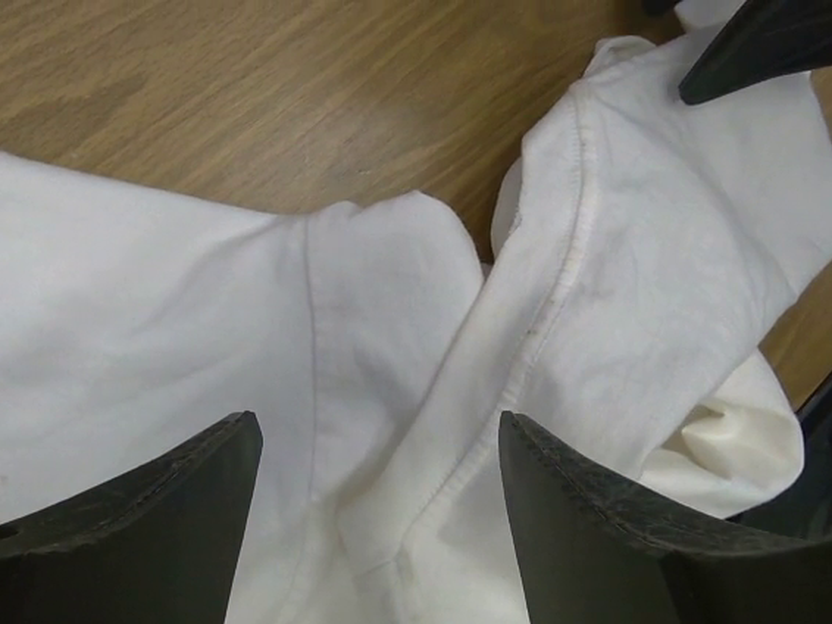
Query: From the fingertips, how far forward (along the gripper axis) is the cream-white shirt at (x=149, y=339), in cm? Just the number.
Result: 5.3
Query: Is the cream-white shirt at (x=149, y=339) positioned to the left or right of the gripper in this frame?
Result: left
